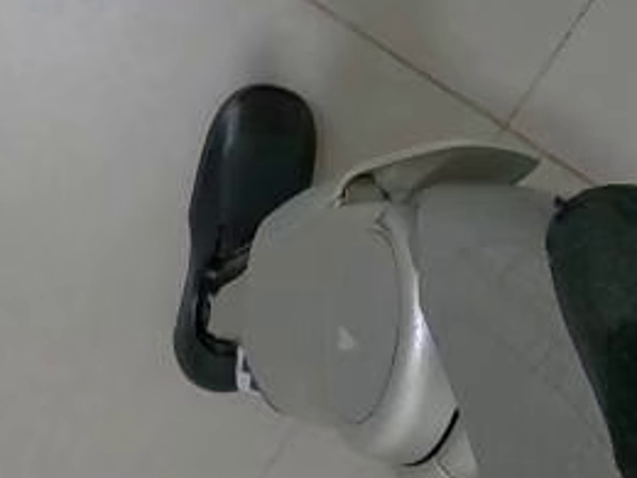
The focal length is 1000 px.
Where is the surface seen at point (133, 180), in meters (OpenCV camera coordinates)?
(-0.114, -0.036, 0.608)

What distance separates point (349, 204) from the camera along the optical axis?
30.9 cm

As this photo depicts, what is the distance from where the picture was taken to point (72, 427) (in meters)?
0.653

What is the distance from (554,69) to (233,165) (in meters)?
0.205

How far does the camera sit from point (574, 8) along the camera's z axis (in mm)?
613

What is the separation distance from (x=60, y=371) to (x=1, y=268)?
0.255 ft

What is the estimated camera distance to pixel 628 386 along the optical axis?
89 mm

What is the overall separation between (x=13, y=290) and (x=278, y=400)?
12.87 inches

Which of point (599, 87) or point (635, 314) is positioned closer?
point (635, 314)

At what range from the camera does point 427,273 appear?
25.7 centimetres

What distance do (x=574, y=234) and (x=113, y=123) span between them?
0.525 meters

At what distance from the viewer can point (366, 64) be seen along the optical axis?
605 millimetres

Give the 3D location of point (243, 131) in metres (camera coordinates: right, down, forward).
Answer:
(-0.044, -0.063, 0.583)

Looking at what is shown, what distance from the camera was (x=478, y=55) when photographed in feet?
2.011

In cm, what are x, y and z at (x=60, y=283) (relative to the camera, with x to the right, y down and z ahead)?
(-16.3, 2.8, 62.2)

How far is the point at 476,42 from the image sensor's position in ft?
2.004

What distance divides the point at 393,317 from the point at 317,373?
0.156 ft

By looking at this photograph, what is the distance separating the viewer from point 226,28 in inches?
23.19

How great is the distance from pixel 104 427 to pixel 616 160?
1.199 ft

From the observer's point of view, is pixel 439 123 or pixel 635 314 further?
pixel 439 123
